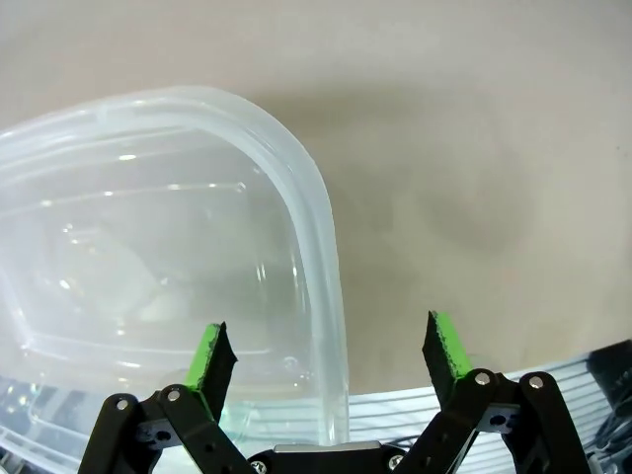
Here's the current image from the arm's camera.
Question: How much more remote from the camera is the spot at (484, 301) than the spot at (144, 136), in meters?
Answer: 0.027

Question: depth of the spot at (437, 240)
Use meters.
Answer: 0.184

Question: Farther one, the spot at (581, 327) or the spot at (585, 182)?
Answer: spot at (581, 327)

